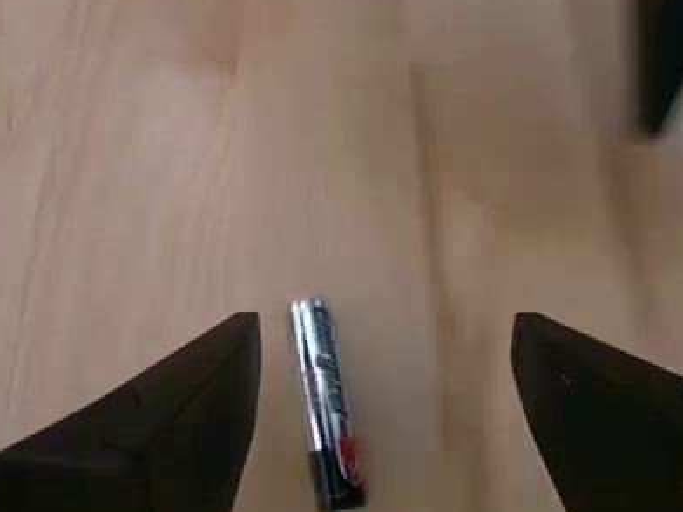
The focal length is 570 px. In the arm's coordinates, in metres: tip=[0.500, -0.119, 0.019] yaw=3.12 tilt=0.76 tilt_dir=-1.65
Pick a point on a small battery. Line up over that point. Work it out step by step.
Small battery: at (335, 472)
Where the gripper would land: (382, 367)
Offset right in the image: about -0.011 m
Offset up in the image: about -0.023 m
Image right, in the arm's axes = (cos(yaw), sin(yaw)) = (cos(3.12), sin(3.12)) = (-1.000, 0.022)
Image up, in the arm's axes = (-sin(yaw), cos(yaw)) = (-0.022, -1.000)
Move = offset right * image right + offset up * image up = -0.011 * (-1.000, 0.022) + (-0.023) * (-0.022, -1.000) = (0.012, 0.023) m
Goal = tip + move = (0.500, -0.119) + (0.012, 0.023) = (0.512, -0.096) m
Length of the move = sqrt(0.012^2 + 0.023^2) = 0.026 m
Lined up before the move (within 0.02 m)? 0.026 >= 0.02, so no
